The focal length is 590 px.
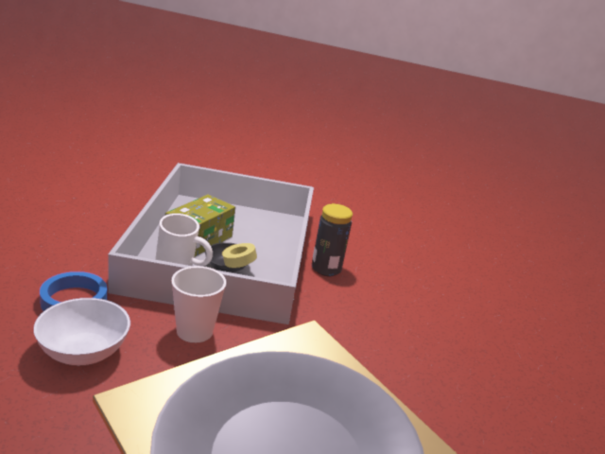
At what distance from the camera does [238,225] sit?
4.084ft

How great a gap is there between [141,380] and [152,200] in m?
0.686

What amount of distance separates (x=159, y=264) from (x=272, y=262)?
0.835ft

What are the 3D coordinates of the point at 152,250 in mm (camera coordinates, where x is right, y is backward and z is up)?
(-278, -1111, -43)

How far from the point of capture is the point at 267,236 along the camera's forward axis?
1221 millimetres

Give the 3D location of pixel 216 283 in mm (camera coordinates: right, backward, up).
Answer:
(-133, -918, -87)

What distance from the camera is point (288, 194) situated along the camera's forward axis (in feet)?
4.276

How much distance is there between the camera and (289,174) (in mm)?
1533

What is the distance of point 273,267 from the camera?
112.2cm

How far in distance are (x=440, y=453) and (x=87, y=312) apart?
60.7 centimetres

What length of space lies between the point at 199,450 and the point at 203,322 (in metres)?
0.470

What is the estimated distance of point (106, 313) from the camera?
0.890 metres

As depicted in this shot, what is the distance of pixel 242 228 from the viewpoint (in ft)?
4.057

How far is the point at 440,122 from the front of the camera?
7.158 ft

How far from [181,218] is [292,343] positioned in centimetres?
56.0

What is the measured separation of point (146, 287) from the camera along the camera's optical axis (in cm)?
96.9

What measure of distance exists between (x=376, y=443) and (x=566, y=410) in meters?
0.576

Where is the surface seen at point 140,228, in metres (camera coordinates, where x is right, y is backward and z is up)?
(-0.291, -1.073, -0.003)
